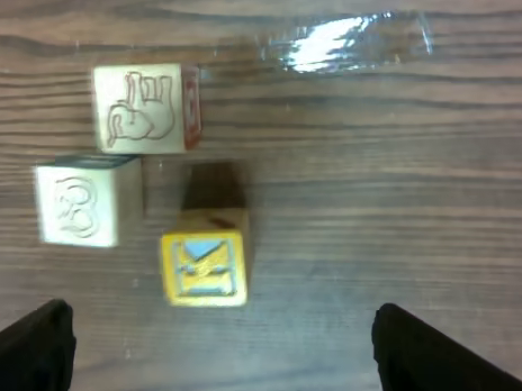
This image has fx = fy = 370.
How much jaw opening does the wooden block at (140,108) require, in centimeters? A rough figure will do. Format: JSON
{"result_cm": 4}
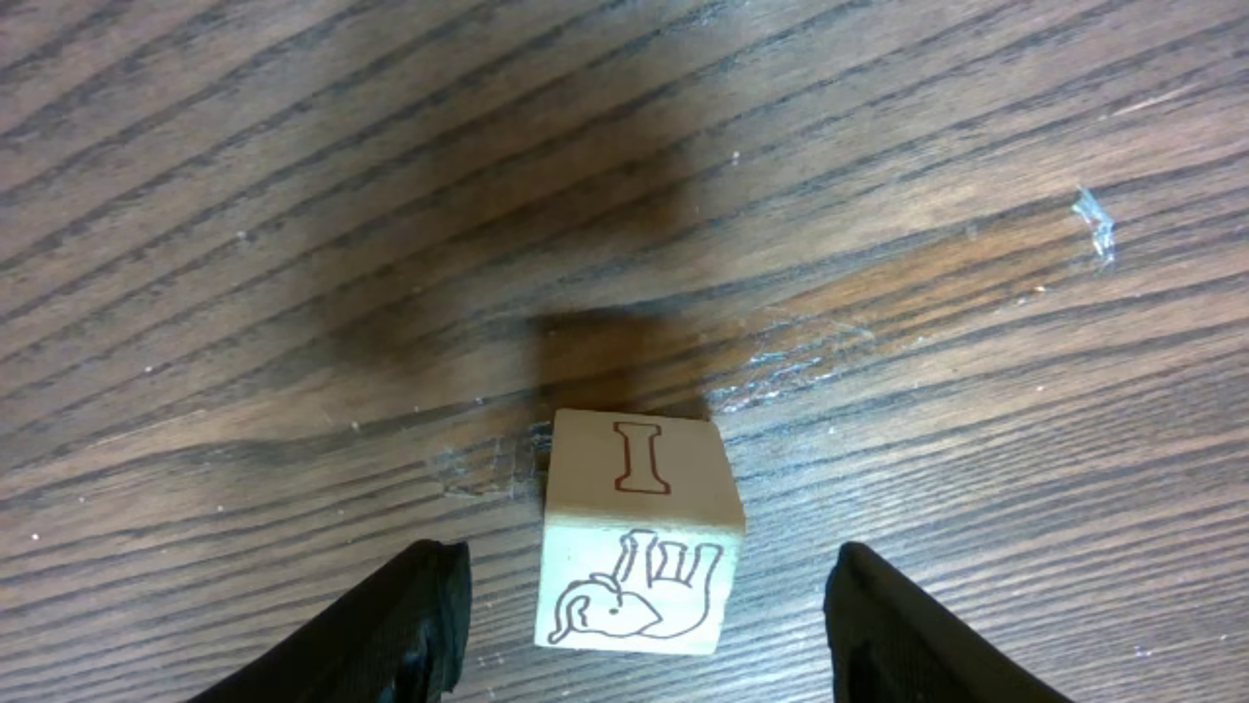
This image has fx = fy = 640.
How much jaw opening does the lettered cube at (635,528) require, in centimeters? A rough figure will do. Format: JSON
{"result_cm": 3}
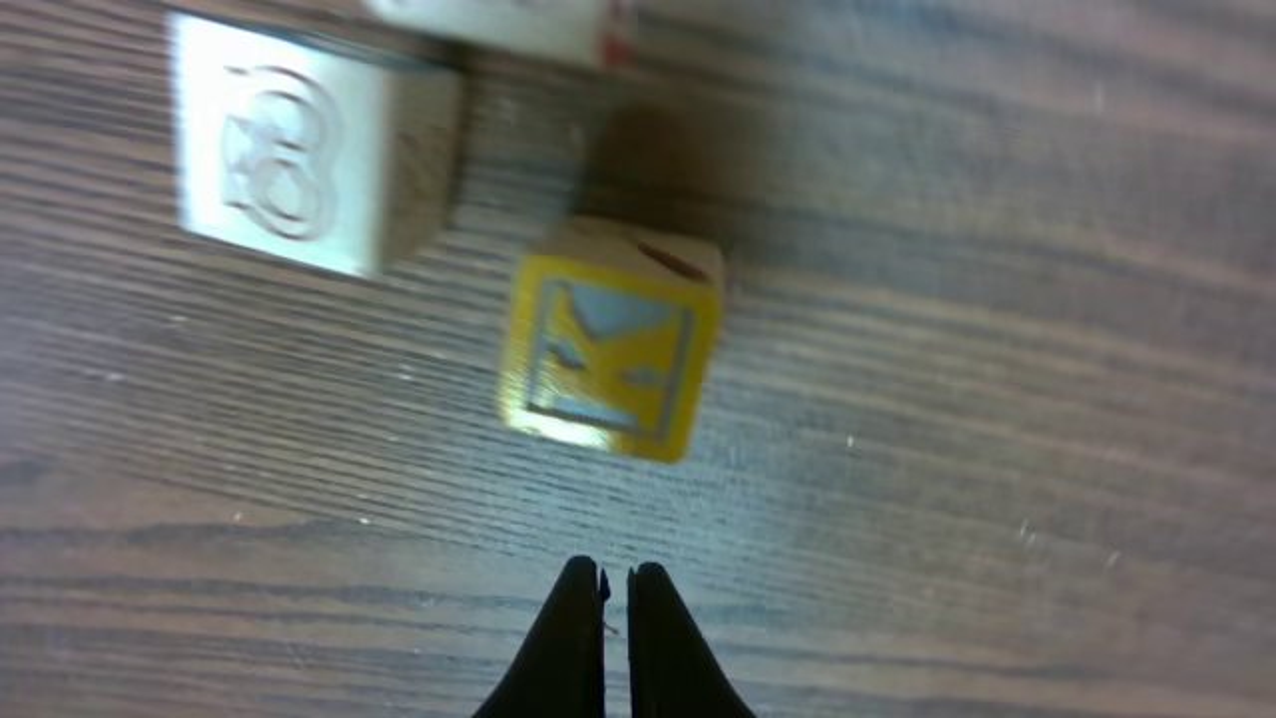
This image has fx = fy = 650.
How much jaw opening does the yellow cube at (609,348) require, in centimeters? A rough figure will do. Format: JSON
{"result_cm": 3}
